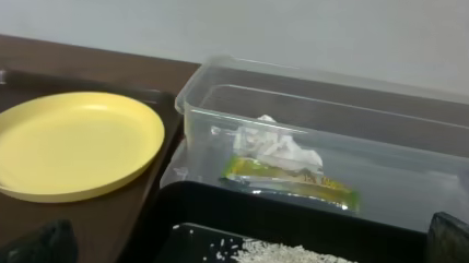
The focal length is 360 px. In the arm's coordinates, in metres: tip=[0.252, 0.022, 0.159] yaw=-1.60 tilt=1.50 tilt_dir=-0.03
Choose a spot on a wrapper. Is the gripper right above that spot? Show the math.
Wrapper: at (291, 182)
Going straight down, the gripper lands: below the image
Gap right in the image ≈ 0.054 m
Gap up in the image ≈ 0.201 m
Image right, in the arm's axes = (cos(yaw), sin(yaw)) = (cos(-1.60), sin(-1.60)) = (-0.029, -1.000)
Image up, in the arm's axes = (-sin(yaw), cos(yaw)) = (1.000, -0.029)
Move = gap right × image right + gap up × image up = 0.054 × (-0.029, -1.000) + 0.201 × (1.000, -0.029) = (0.199, -0.060) m
Goal = tip + move = (0.252, 0.022) + (0.199, -0.060) = (0.451, -0.038) m
Distance to move = √(0.199² + (-0.060)²) = 0.208 m
Lined up (within 0.02 m)? 0.208 ≥ 0.02, so no
